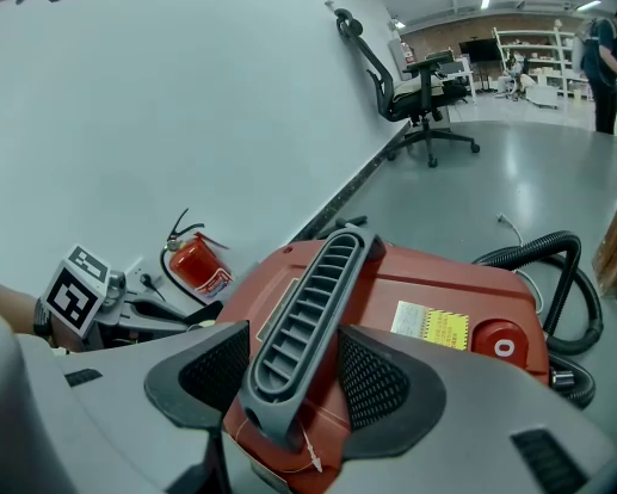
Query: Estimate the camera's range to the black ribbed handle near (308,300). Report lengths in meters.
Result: 0.098
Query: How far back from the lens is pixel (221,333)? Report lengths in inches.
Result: 3.4
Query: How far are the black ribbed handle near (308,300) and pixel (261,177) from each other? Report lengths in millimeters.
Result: 675
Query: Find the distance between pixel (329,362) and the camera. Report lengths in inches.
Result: 4.6
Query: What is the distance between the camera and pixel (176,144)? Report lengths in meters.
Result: 0.427
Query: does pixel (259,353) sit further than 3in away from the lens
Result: Yes
